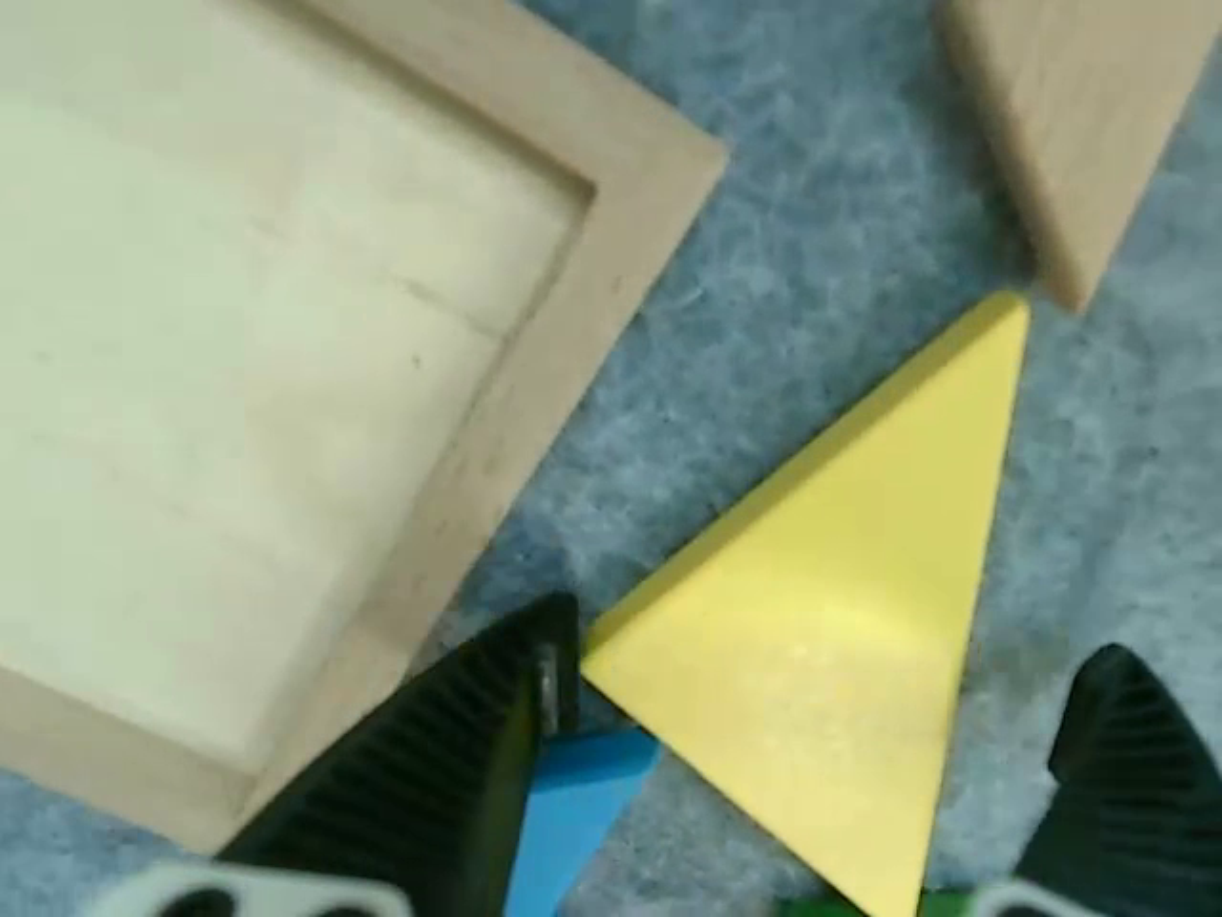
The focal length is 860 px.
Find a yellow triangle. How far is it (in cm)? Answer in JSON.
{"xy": [842, 593], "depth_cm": 10.6}
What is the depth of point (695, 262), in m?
0.097
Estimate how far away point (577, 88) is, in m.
0.083
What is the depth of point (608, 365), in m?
0.103
